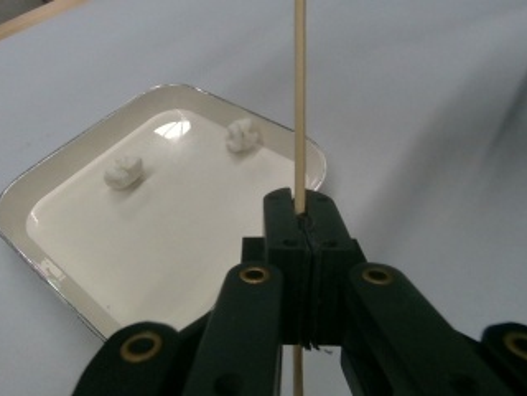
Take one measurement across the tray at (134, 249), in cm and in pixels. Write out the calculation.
True size ≈ 14.9 cm
Opposite edges: (60, 294), (248, 112)
Size in the image = √((248 − 60)² + (294 − 112)²) = 262 px
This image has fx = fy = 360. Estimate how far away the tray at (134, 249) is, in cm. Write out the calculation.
Depth = focal length × true size / size in the image = 360 × 14.9 / 262 = 20.5 cm
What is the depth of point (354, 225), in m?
0.194
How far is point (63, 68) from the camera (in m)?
0.319
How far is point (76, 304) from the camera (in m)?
0.165
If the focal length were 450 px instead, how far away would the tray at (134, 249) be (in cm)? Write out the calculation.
Depth = focal length × true size / size in the image = 450 × 14.9 / 262 = 25.6 cm
